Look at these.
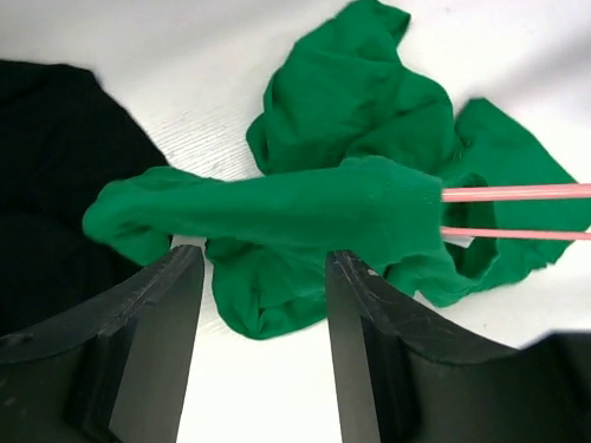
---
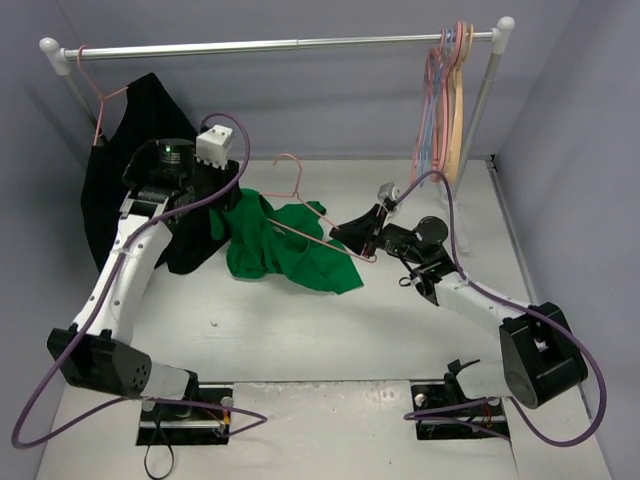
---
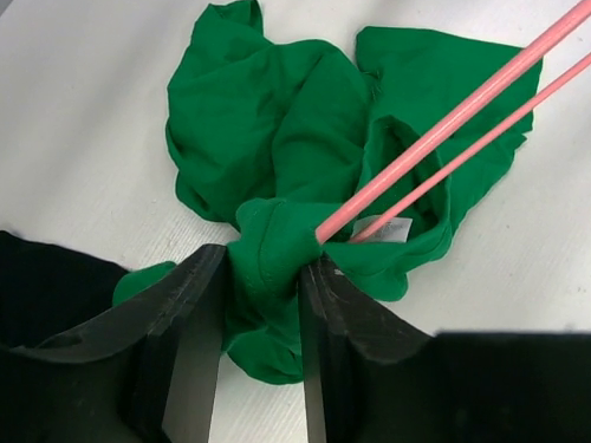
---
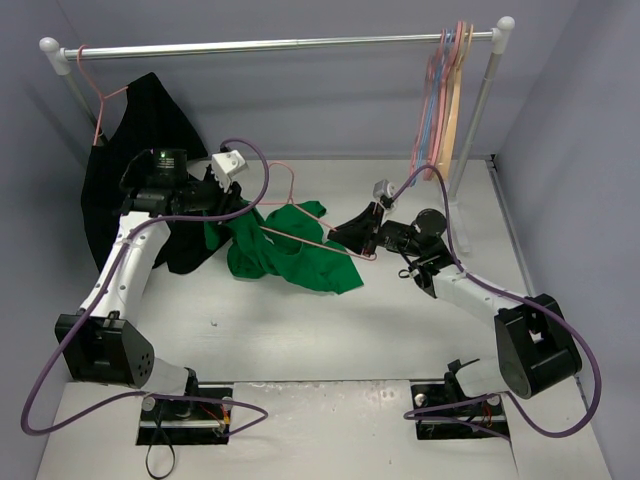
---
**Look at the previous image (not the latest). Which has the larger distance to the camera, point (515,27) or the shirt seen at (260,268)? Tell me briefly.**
Looks like point (515,27).

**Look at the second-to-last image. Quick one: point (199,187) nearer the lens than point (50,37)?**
Yes.

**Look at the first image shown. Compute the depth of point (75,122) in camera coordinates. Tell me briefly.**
I'd estimate 39.8 cm.

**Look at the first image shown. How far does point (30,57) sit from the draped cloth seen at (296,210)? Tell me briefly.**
My estimate is 35.9 cm.

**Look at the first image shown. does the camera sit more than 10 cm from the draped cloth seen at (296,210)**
Yes.

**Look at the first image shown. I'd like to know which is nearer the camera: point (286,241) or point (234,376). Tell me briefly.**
Point (286,241).

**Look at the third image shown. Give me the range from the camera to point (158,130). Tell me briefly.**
Roughly 40.6 cm.

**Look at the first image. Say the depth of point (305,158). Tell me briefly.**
Point (305,158) sits about 39.2 cm away.

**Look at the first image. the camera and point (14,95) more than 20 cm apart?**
Yes.

